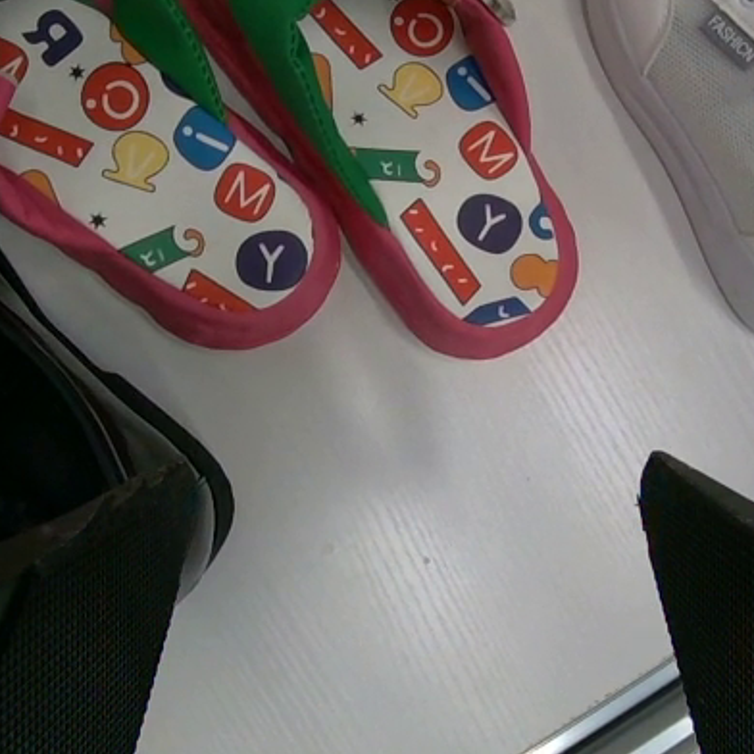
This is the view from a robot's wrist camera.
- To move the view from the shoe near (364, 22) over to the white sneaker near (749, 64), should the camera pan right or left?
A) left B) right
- B
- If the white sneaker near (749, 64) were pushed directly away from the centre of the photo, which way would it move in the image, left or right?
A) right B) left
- A
